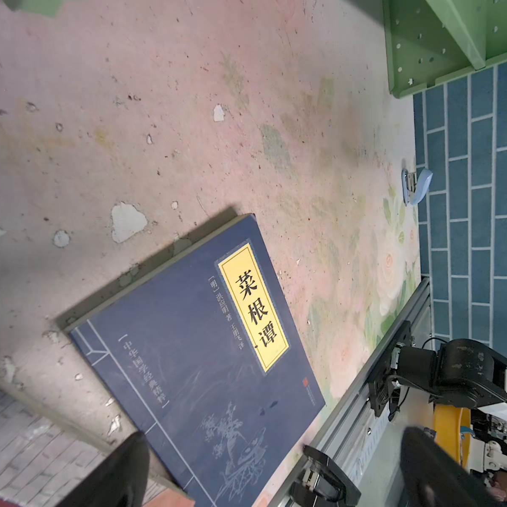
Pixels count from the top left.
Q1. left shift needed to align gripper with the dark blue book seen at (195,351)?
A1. yes

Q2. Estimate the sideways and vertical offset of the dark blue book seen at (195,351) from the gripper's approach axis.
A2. Aligning the claw with the dark blue book seen at (195,351) in the gripper's own frame takes 4.8 centimeters left and 3.4 centimeters down.

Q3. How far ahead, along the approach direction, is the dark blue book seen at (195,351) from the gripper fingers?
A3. The axial distance from the jaws to the dark blue book seen at (195,351) is 8.3 centimeters.

